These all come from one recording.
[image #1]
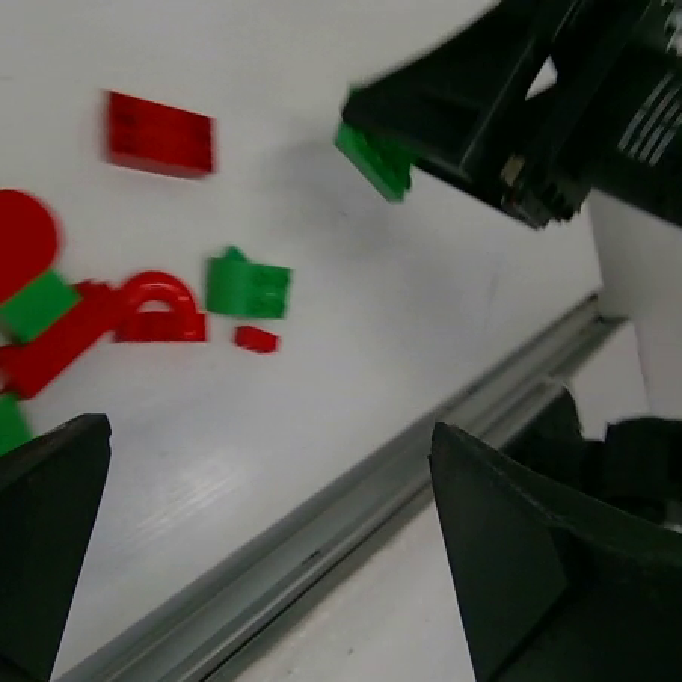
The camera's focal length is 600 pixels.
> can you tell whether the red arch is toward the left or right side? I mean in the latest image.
left
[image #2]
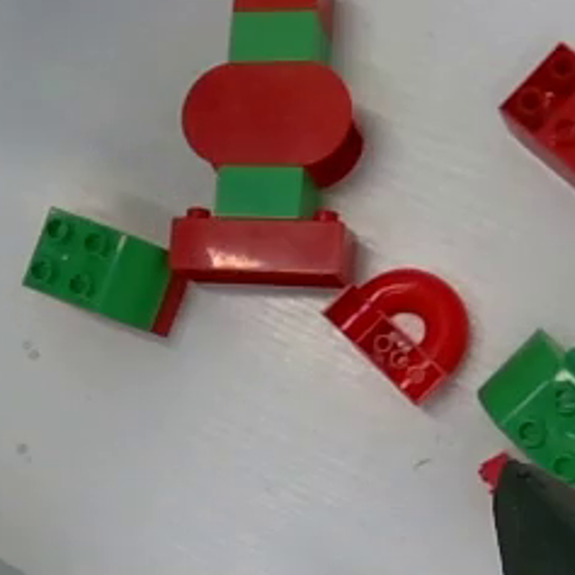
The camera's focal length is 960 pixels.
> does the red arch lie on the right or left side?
right
